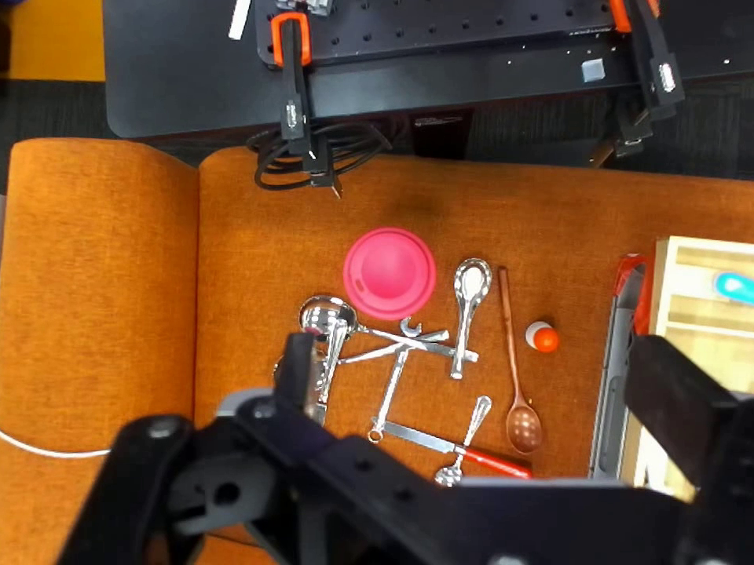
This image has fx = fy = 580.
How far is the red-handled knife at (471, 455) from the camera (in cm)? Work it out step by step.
Real size ≈ 19.3 cm
Opposite edges: (384, 426), (531, 476)
Apparent size = √((531 - 384)² + (476 - 426)²) = 155 px
Distance from the camera = focal length · real size / apparent size = 580 · 19.3 / 155 = 72.2 cm
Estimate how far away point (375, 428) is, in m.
0.755
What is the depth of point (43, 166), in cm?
69.1
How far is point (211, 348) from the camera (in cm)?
81.5
